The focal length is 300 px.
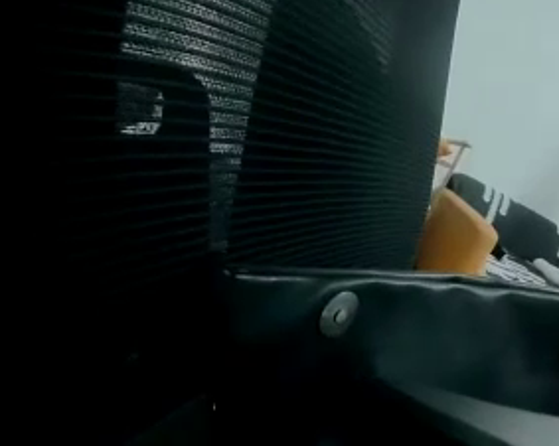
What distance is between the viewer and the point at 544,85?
137.0 centimetres

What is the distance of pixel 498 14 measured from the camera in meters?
1.30

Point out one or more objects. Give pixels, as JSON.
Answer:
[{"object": "bag", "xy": [447, 330]}]

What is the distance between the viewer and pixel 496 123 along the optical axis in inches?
60.35

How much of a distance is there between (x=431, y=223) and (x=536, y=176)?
0.83 meters

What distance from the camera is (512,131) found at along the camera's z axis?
152.2 cm

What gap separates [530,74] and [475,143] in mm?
558

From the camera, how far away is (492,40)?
4.489 feet

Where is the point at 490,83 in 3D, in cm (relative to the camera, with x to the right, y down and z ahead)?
(123.5, -83.8, 146.3)

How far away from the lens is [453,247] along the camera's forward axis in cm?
130.0

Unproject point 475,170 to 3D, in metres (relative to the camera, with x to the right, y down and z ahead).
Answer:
(1.219, -0.340, 1.665)

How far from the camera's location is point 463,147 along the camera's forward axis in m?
1.34

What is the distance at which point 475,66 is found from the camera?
144.9 centimetres
